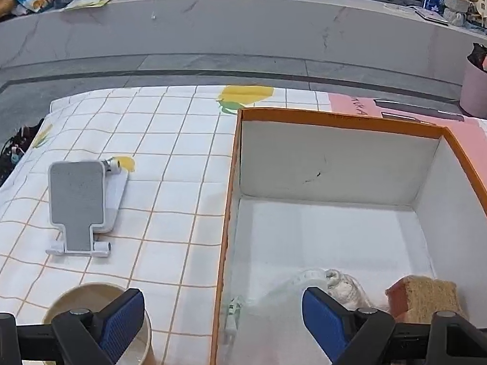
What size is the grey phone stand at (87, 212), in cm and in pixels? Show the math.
Physical span ≈ 9.3 cm
Edges: (87, 255), (88, 159)
Span in the image = √((88 − 87)² + (255 − 159)²) = 96 px
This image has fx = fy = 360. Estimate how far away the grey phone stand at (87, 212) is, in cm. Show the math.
Depth = focal length × physical span / span in the image = 360 × 9.3 / 96 = 34.9 cm
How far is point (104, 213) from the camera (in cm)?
33.5
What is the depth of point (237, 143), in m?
0.300
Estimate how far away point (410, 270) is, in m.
0.320
